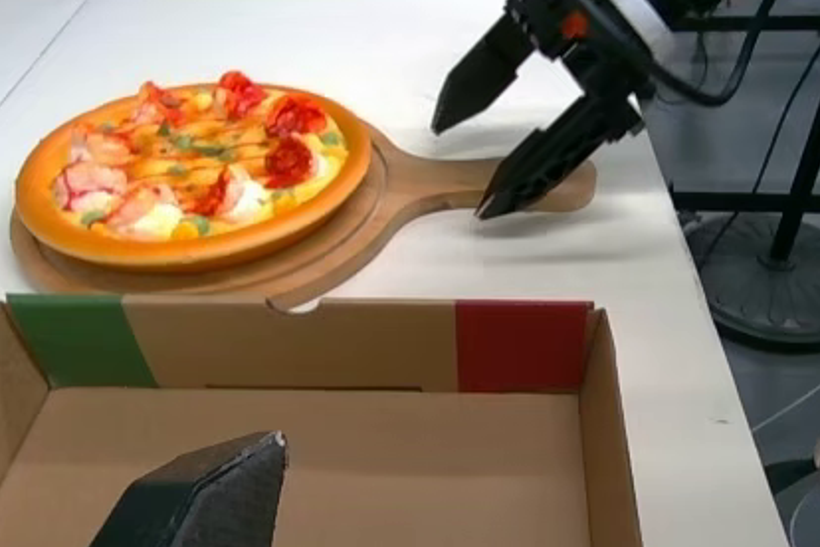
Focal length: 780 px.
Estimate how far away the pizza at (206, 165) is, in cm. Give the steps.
Physical span ≈ 15.9 cm
Edges: (17, 188), (367, 146)
Apparent span = √((367 − 17)² + (188 − 146)²) = 353 px
Distance = focal length × physical span ÷ apparent span = 780 × 15.9 ÷ 353 = 35.1 cm
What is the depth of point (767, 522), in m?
0.264
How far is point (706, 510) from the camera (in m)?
0.268
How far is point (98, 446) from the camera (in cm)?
28.6
